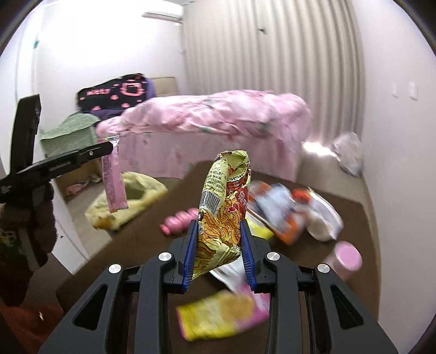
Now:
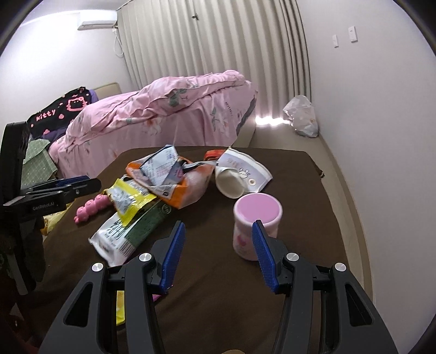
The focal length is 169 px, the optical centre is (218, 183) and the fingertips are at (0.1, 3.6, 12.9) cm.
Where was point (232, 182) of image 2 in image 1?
[321, 227]
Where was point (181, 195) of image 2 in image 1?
[292, 234]
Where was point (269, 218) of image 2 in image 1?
[355, 264]
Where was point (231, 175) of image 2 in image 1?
[322, 222]
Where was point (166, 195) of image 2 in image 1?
[282, 234]
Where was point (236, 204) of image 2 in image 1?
[337, 252]
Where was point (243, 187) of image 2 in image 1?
[328, 233]
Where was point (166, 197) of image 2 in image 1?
[282, 235]
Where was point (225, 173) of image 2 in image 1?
[318, 219]
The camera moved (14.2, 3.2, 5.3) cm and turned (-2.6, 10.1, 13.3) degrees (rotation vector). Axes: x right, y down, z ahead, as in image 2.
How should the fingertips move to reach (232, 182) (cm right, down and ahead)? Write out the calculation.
In image 1: (321, 227)
Lens distortion: too large to triangulate
Depth ≈ 26.1 cm
Right of the camera = (x − centre x) × depth ÷ focal length = (232 − 218) × 26.1 ÷ 169 = 2.2 cm
Down from the camera = (y − centre y) × depth ÷ focal length = (182 − 183) × 26.1 ÷ 169 = -0.2 cm
From the fingertips = (right, down, depth) − fingertips = (2.2, -0.2, 26.1) − (0.1, 3.6, 12.9) = (2.1, -3.8, 13.2) cm
Would the fingertips close on that exact spot? no
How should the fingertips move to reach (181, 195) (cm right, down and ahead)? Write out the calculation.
In image 1: (292, 234)
Lens distortion: too large to triangulate
Depth ≈ 22.3 cm
Right of the camera = (x − centre x) × depth ÷ focal length = (181 − 218) × 22.3 ÷ 169 = -4.9 cm
Down from the camera = (y − centre y) × depth ÷ focal length = (195 − 183) × 22.3 ÷ 169 = 1.6 cm
From the fingertips = (right, down, depth) − fingertips = (-4.9, 1.6, 22.3) − (0.1, 3.6, 12.9) = (-5.0, -2.0, 9.4) cm
Would the fingertips close on that exact spot? no
